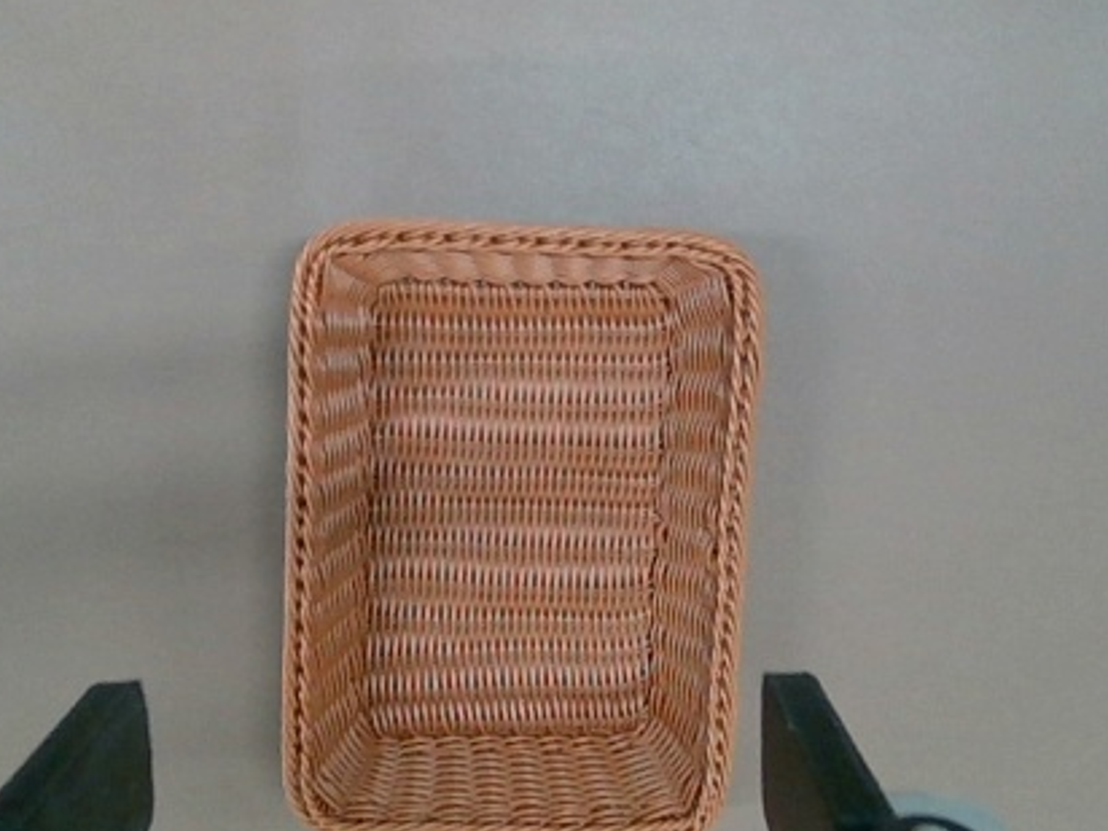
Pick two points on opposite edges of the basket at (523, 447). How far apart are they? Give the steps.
Actual span ≈ 23.9 cm
Edge pixels: (290, 529), (741, 544)
Span in the image = √((741 - 290)² + (544 - 529)²) = 451 px
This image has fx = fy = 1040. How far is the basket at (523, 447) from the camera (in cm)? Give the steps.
Distance = focal length × actual span / span in the image = 1040 × 23.9 / 451 = 55.1 cm
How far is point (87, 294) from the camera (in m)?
0.595
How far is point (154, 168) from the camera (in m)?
0.588
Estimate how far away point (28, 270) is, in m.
0.593
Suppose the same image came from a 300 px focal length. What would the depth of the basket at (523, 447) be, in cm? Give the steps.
Distance = focal length × actual span / span in the image = 300 × 23.9 / 451 = 15.9 cm
